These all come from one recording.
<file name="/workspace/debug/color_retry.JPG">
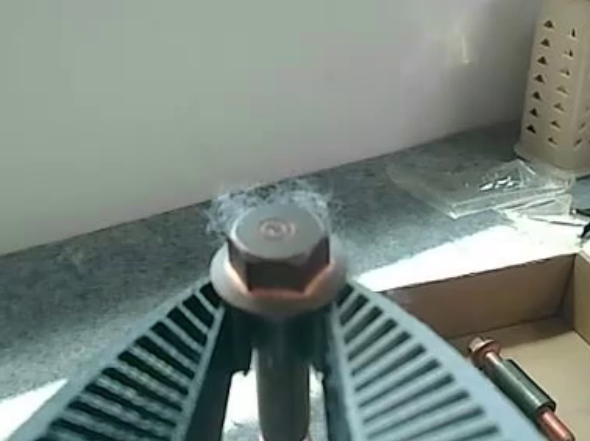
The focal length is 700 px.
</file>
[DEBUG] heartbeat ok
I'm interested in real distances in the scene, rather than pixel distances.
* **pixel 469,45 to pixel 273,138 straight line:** 20.5 cm
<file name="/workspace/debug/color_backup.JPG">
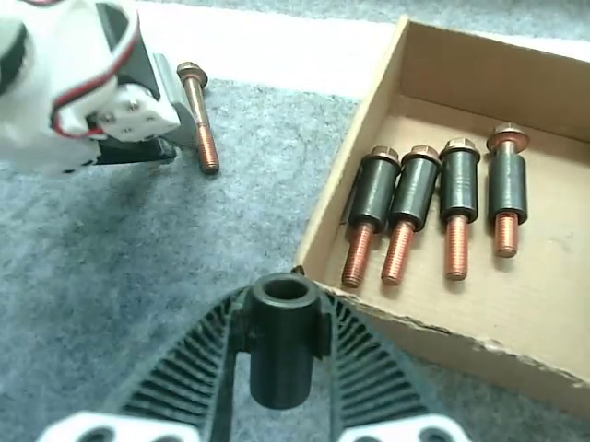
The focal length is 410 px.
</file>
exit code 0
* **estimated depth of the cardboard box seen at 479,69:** 22.2 cm
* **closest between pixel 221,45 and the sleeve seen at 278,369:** The sleeve seen at 278,369
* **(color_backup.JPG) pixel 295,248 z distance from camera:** 20.5 cm
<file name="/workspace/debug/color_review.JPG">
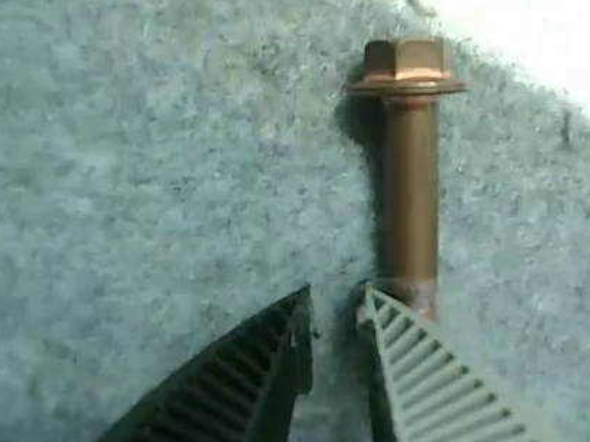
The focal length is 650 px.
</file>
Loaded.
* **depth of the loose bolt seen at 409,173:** 11.2 cm
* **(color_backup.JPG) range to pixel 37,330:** 18.5 cm
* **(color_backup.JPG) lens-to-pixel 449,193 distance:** 20.2 cm
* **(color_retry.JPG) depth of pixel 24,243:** 50.6 cm
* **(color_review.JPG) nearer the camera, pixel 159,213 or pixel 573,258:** Pixel 159,213
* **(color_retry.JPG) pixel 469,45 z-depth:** 62.5 cm
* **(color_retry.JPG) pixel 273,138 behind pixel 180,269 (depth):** 7.9 cm
